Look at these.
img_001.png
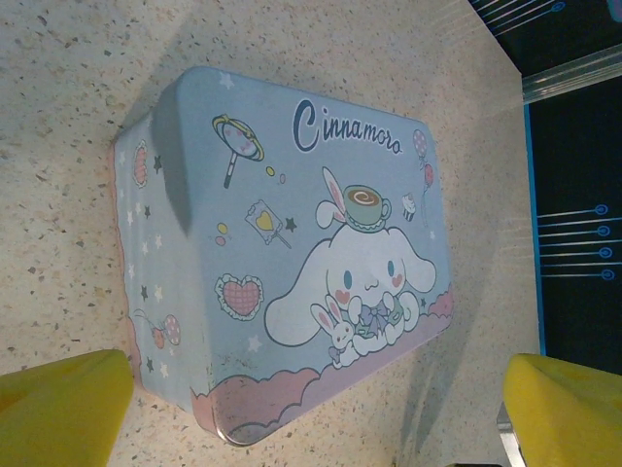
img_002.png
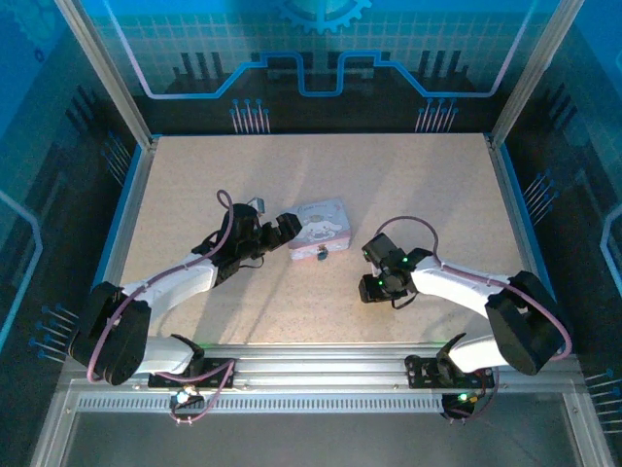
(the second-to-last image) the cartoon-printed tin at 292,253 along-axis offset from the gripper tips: 59 mm
